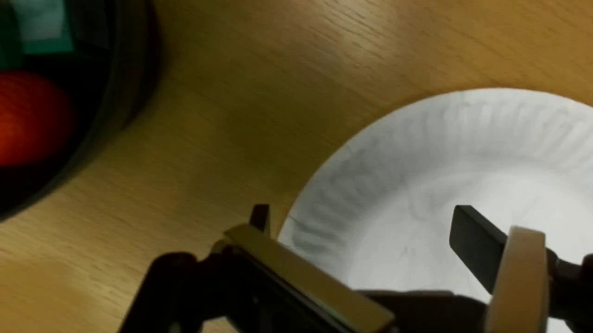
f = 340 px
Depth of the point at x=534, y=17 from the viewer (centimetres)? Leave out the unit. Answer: 17.3
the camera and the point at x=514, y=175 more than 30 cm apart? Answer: No
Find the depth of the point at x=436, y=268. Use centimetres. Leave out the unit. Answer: 19.3
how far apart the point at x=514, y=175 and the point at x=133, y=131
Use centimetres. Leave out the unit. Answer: 20.8
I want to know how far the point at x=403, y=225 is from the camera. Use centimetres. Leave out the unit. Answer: 19.0
